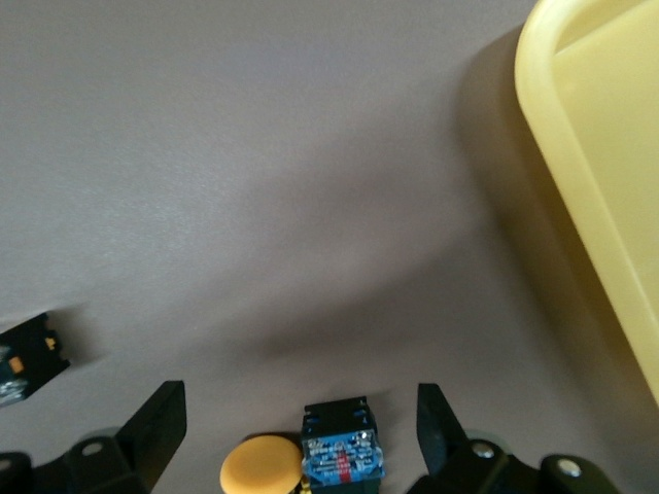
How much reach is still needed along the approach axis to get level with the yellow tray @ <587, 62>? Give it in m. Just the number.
0.032
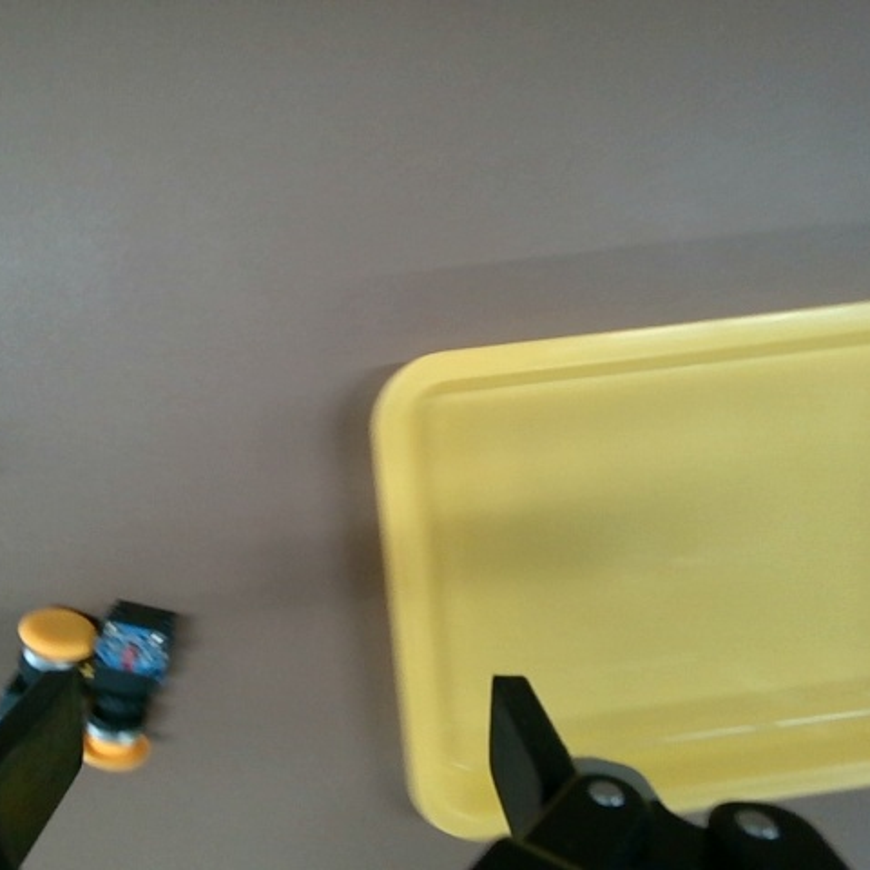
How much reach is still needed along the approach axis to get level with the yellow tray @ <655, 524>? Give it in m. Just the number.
0.218
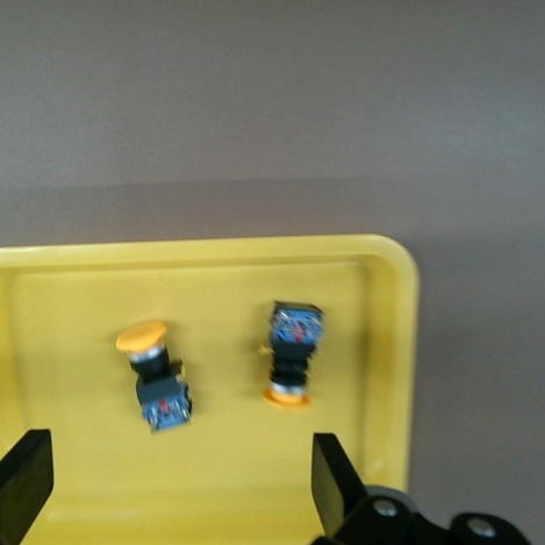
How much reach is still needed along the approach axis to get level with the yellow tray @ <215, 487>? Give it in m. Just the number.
0.207
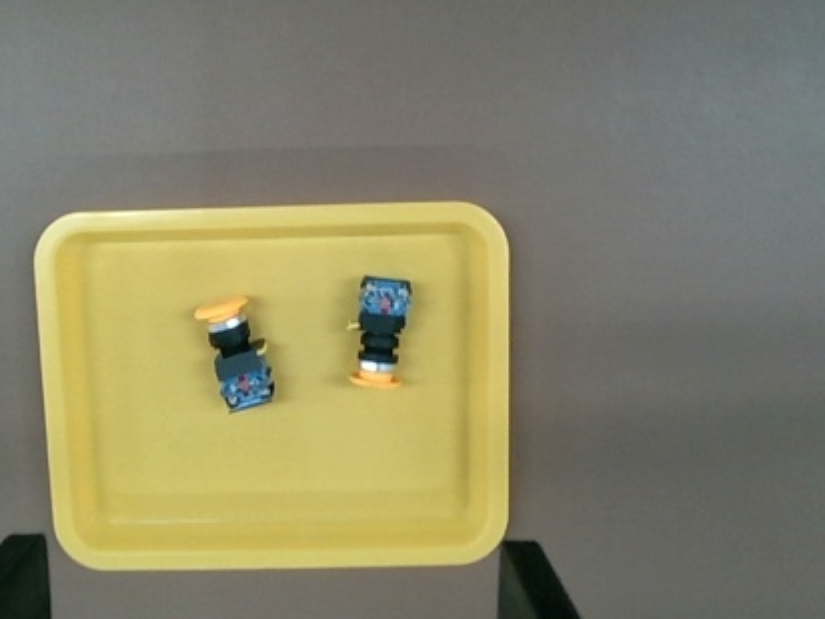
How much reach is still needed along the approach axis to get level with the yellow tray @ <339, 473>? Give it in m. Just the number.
0.413
